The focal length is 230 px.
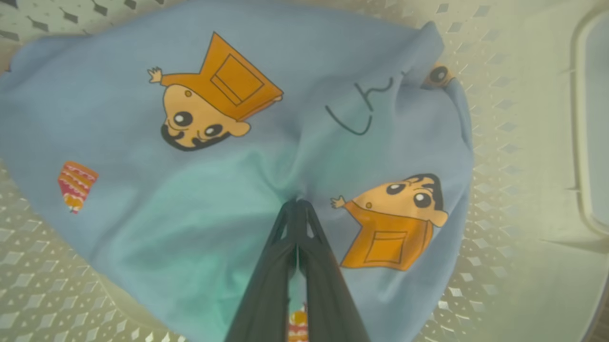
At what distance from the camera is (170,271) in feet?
0.306

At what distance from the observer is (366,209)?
3.57 inches

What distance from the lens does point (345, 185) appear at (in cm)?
8.8

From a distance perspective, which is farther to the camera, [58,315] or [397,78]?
[58,315]

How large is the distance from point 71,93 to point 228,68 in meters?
0.062

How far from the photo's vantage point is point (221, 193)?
8.9cm

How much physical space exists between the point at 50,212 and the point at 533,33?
0.753 ft

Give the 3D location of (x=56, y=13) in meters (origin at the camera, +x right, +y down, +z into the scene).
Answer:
(-0.091, -0.057, 0.081)

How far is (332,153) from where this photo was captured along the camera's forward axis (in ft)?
0.282

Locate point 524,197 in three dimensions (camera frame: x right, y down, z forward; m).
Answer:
(0.123, 0.017, 0.125)

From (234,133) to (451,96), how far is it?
9.4 cm

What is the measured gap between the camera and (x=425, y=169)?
0.295ft

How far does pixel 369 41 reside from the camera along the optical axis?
8.9 centimetres

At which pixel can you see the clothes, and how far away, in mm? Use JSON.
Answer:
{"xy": [228, 142], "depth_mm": 88}

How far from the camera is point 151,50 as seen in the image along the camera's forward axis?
0.294ft

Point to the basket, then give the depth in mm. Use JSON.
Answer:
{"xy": [524, 157], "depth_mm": 122}

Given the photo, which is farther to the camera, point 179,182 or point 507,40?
point 507,40

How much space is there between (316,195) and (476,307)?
0.120 meters
